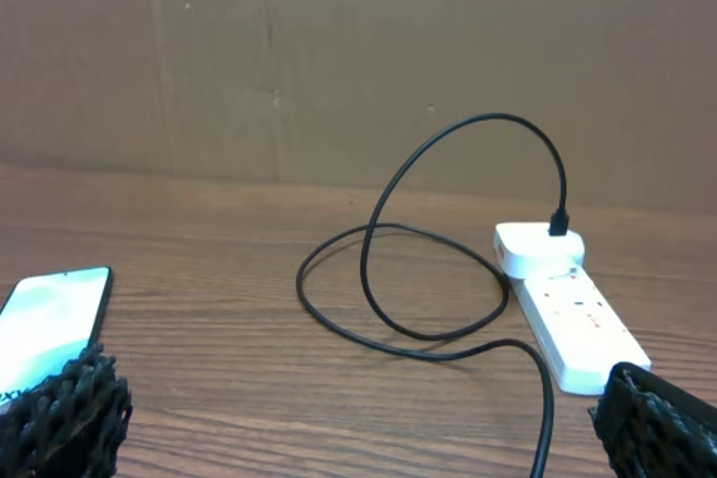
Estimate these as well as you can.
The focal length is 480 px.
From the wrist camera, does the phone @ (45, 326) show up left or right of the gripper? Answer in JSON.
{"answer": "left"}
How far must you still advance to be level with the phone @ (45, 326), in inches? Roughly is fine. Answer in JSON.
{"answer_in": 9}
